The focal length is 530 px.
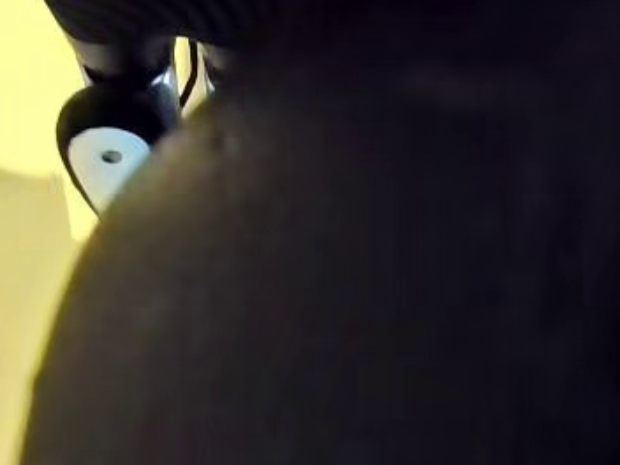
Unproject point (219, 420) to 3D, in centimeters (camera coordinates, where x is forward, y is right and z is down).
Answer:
(6.2, -1.1, 2.2)

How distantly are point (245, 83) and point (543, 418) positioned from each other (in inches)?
2.26

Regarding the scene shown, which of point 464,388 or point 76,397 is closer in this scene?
point 464,388

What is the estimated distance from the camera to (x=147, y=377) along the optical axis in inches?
2.77

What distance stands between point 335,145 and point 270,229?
0.01m

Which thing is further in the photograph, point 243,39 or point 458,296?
point 243,39

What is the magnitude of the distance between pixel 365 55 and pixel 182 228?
0.03 m

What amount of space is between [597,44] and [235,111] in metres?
0.05

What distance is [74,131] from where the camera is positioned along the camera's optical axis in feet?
0.34

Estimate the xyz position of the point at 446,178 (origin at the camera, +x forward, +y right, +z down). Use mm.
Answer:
(58, 15, -6)

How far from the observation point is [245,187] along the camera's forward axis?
0.07 m

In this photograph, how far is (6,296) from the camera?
0.520 ft

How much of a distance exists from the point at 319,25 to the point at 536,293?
43mm

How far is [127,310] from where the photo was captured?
0.08m

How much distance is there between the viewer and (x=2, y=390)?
0.15 m

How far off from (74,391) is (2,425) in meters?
0.10

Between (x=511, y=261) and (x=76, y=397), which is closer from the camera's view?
(x=511, y=261)

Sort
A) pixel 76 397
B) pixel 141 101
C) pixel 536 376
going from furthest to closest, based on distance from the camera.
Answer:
pixel 141 101 > pixel 76 397 > pixel 536 376

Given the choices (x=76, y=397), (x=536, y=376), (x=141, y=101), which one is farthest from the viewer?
(x=141, y=101)

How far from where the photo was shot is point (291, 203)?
0.217ft

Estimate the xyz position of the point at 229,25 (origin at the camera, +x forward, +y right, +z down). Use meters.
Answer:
(0.078, -0.011, -0.028)

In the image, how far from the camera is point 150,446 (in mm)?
65

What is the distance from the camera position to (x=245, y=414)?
2.40 inches
